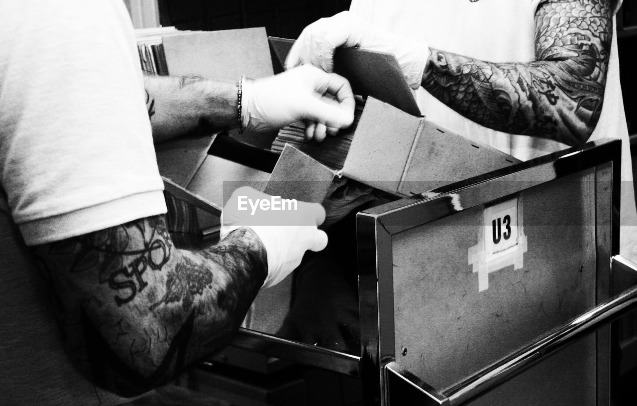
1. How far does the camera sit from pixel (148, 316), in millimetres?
Around 801 mm.
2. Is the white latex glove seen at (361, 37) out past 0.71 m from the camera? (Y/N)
Y.
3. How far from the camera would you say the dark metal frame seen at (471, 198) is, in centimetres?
Around 89.1 cm.
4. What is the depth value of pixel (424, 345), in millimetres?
Around 899 mm.
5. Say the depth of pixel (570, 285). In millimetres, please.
Around 1043 mm.
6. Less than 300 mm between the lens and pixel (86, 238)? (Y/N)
N.
